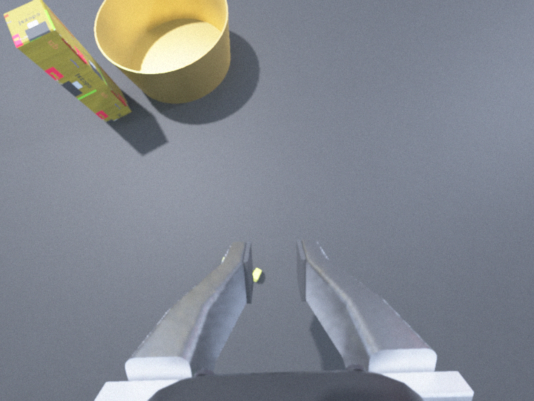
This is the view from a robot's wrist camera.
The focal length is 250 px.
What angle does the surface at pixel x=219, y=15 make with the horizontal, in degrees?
82
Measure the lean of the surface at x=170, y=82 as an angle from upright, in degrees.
8
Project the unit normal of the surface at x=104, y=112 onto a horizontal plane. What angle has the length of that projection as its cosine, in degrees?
0
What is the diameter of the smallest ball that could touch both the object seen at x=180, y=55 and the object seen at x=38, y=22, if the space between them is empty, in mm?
12
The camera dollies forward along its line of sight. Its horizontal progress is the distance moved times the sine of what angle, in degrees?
15
